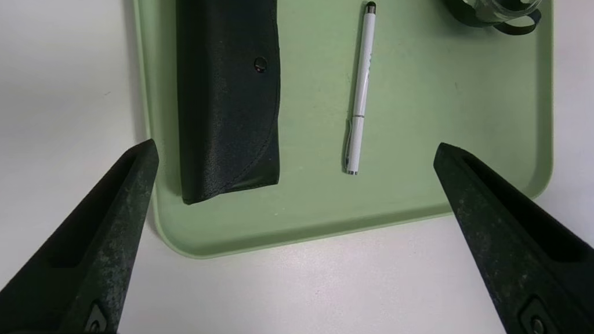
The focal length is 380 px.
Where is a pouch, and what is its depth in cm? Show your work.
Position in the image: (229, 80)
Endpoints: (177, 78), (280, 76)
Apparent span = √((280 − 177)² + (78 − 76)²) = 103 px
True span ≈ 6.8 cm
Depth = focal length × true span ÷ apparent span = 380 × 6.8 ÷ 103 = 25.1 cm
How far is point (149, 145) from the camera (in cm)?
11.6
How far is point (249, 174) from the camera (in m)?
0.25
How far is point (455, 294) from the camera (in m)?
0.35
